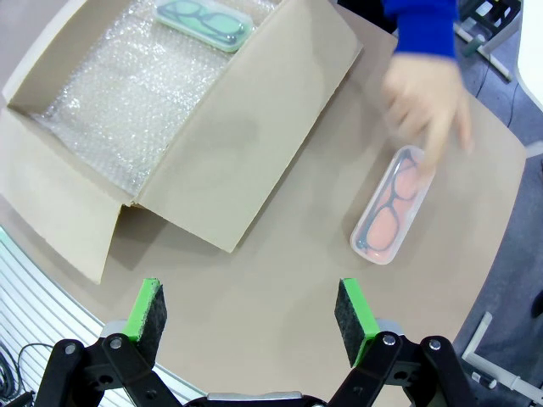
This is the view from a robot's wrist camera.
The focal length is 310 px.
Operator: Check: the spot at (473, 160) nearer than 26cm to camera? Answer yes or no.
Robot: no
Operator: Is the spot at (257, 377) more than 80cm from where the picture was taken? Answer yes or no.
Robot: no
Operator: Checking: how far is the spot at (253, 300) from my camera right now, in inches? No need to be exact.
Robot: 15in
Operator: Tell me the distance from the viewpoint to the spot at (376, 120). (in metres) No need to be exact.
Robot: 0.39m
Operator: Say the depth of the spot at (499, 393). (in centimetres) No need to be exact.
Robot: 105cm
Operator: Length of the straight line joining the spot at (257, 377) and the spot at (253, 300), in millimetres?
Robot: 108mm
